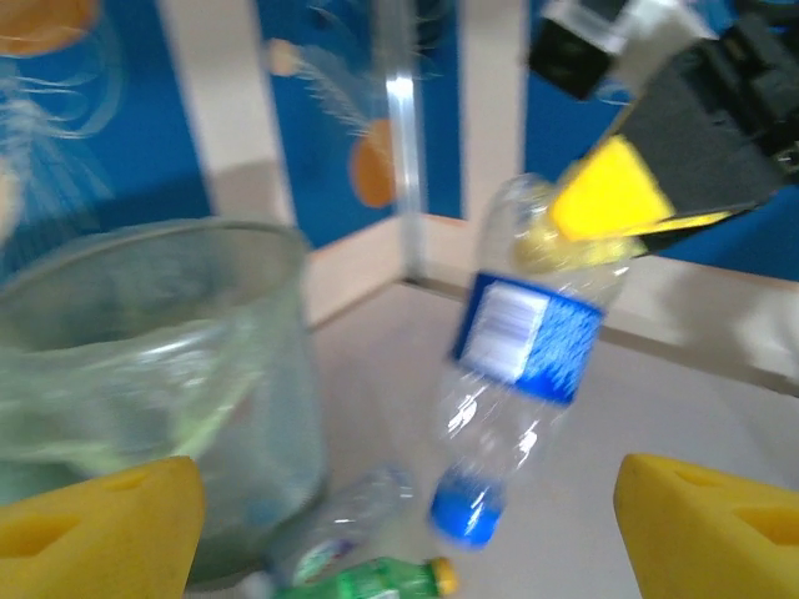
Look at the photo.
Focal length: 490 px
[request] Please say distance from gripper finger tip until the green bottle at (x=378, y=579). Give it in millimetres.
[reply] From the end effector fingertips to the green bottle at (x=378, y=579) it is 357 mm.
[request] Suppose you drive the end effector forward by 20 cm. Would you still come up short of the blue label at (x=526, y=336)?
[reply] nope
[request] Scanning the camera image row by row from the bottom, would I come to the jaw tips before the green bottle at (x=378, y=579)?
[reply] Nope.
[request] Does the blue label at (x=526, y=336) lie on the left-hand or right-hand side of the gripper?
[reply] Relative to my fingers, the blue label at (x=526, y=336) is on my right.
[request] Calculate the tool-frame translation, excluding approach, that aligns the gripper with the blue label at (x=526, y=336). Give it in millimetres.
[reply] To center the blue label at (x=526, y=336) on the tool axis, the gripper moves 46 mm right and 22 mm down.
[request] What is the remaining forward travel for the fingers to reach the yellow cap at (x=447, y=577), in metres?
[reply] The gripper's remaining advance to be level with the yellow cap at (x=447, y=577) is 0.206 m.
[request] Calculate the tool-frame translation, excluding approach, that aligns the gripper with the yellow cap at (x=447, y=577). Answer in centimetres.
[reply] The sideways and vertical offset from the gripper's axis to the yellow cap at (x=447, y=577) is 3.8 cm right and 32.6 cm down.
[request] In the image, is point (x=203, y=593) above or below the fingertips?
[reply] In the image, point (x=203, y=593) is below the fingertips.
